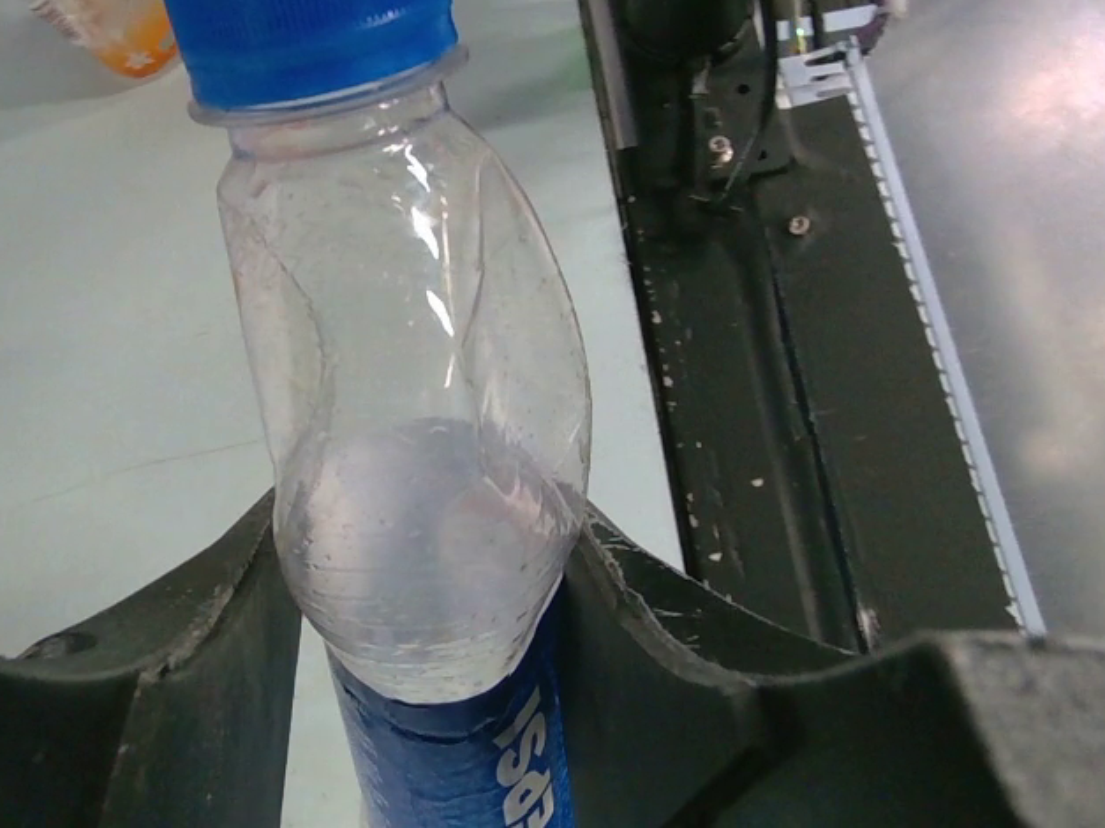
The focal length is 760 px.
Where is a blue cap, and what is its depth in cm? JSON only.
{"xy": [288, 43], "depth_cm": 7.3}
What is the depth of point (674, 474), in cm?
34.9
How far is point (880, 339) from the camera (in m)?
0.345
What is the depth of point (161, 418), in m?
0.403
